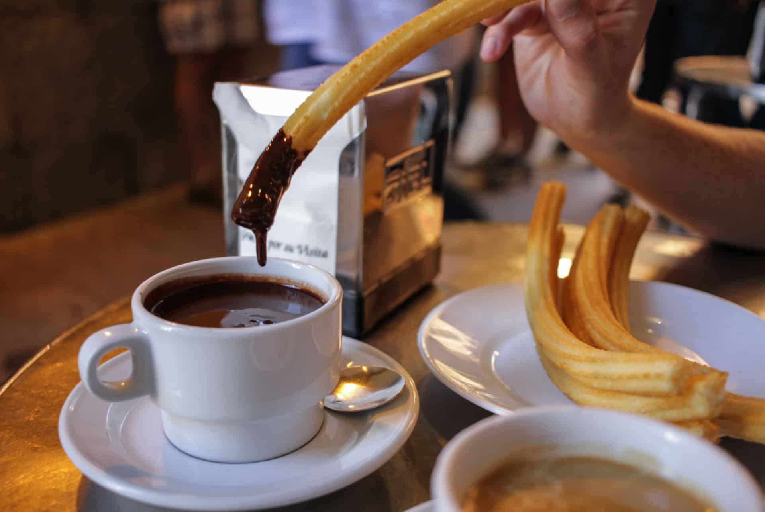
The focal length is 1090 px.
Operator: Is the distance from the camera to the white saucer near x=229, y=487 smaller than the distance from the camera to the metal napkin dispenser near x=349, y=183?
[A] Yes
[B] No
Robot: A
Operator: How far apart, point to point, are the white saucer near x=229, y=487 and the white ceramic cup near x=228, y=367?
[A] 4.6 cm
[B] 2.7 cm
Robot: A
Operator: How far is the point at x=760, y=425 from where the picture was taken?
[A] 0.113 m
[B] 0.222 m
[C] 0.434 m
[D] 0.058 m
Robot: C
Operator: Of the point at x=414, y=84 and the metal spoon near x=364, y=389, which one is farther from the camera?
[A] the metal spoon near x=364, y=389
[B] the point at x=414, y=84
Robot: B
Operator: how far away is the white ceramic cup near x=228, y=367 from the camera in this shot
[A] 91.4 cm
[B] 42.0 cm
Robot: B
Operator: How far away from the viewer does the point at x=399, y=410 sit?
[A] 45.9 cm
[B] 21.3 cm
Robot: A
